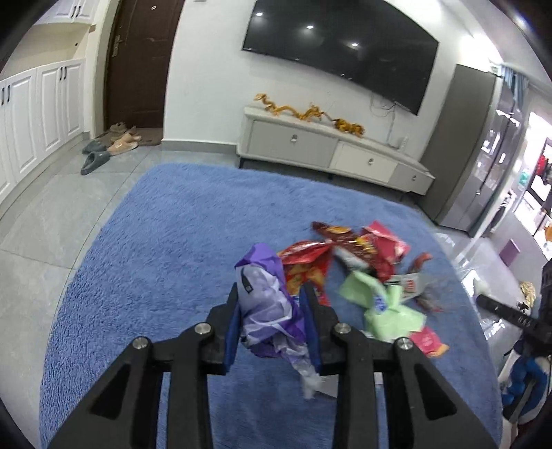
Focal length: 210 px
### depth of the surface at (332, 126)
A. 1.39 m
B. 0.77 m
A. 1.39 m

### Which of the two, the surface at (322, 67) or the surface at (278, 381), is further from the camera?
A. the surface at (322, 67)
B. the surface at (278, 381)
A. the surface at (322, 67)

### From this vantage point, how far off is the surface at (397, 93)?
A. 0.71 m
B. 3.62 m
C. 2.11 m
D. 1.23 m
D. 1.23 m

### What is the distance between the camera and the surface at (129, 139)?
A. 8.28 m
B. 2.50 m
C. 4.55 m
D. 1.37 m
D. 1.37 m

